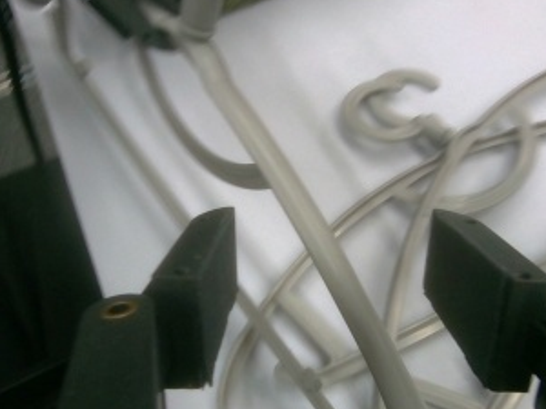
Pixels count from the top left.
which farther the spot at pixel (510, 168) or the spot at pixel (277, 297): The spot at pixel (510, 168).
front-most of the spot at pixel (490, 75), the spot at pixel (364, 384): The spot at pixel (364, 384).
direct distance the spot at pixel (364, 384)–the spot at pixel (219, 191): 15.3 cm.
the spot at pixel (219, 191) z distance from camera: 27.8 cm.
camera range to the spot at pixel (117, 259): 26.1 cm.
